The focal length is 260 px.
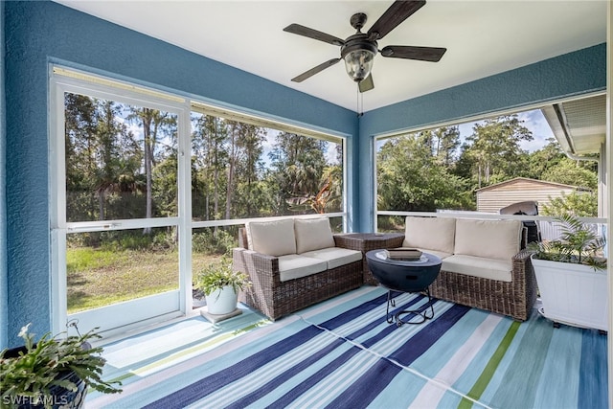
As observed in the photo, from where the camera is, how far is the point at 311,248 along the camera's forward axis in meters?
3.54

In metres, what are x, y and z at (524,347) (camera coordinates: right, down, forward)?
(1.73, 1.13, 2.10)

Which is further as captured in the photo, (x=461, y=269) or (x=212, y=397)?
(x=461, y=269)

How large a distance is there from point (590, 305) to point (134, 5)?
14.9 ft

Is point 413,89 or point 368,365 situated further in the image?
point 413,89

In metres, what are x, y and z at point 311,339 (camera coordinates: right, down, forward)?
(0.05, 1.16, 2.26)

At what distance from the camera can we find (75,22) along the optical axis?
214cm

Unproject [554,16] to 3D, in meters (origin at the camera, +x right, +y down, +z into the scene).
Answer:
(2.12, -1.61, 2.26)

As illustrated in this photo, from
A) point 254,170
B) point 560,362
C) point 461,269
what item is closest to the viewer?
point 560,362

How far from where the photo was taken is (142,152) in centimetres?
260

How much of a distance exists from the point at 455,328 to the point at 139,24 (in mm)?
3941

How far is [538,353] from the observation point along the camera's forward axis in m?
2.01

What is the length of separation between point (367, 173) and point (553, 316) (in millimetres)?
2993

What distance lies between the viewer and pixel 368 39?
2.07 metres

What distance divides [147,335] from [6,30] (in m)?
2.57

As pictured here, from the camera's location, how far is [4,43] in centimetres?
186

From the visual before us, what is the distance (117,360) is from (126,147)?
71.8 inches

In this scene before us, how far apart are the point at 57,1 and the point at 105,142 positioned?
1.07 meters

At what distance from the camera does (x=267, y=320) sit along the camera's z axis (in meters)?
2.64

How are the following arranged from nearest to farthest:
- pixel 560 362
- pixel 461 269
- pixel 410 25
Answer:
pixel 560 362, pixel 410 25, pixel 461 269

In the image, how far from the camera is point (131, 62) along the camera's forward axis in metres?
2.40

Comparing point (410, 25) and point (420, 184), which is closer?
point (410, 25)

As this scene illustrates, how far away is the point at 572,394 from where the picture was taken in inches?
63.4
